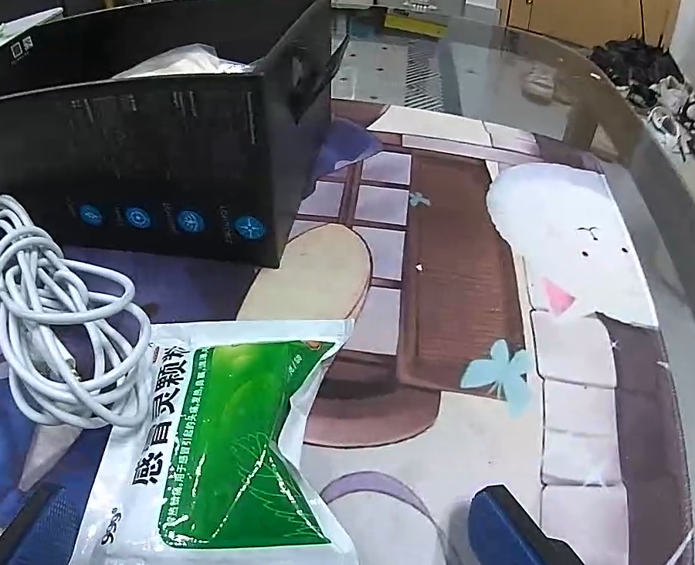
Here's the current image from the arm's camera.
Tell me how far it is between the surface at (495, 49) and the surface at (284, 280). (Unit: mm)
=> ~426 millimetres
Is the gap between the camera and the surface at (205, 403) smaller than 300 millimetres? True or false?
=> true
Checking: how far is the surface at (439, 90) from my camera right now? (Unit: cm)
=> ~33.3 centimetres
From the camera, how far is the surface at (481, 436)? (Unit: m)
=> ~0.130 metres
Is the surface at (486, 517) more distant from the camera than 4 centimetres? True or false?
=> true
